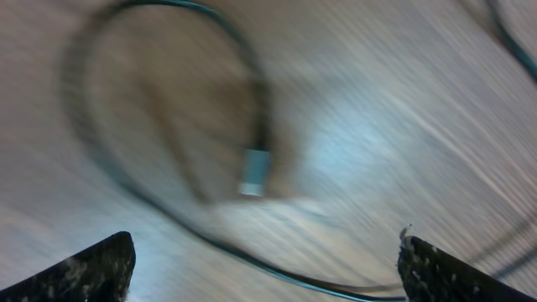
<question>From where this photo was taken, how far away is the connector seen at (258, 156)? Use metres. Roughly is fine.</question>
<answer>0.16 m</answer>
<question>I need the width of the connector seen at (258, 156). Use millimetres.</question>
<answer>14 mm</answer>
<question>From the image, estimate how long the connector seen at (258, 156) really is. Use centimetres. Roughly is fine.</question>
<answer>3 cm</answer>
